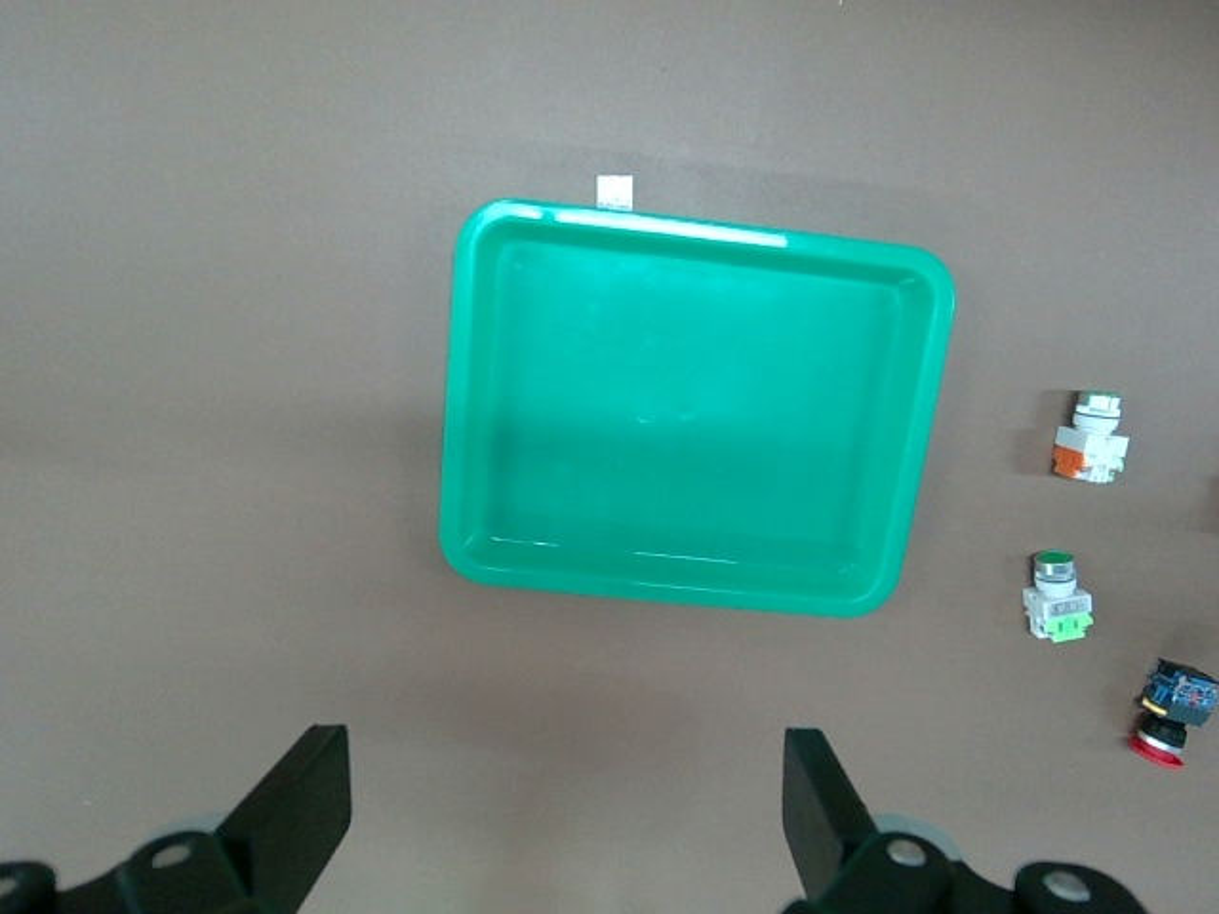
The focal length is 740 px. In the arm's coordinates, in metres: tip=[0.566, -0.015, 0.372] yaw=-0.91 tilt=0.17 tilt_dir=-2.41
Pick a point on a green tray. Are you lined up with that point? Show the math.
Green tray: pixel (692, 408)
Spot straight below the gripper: (593, 418)
Gap right in the image ≈ 0.071 m
Gap up in the image ≈ 0.005 m
Image right, in the arm's axes = (cos(yaw), sin(yaw)) = (cos(-0.91), sin(-0.91)) = (0.614, -0.790)
Image up, in the arm's axes = (-sin(yaw), cos(yaw)) = (0.790, 0.614)
Move = gap right * image right + gap up * image up = 0.071 * (0.614, -0.790) + 0.005 * (0.790, 0.614) = (0.048, -0.053) m
New position = tip + move = (0.566, -0.015) + (0.048, -0.053) = (0.614, -0.068) m
Distance to move = sqrt(0.048^2 + (-0.053)^2) = 0.072 m
Lined up (within 0.02 m)? 0.072 >= 0.02, so no
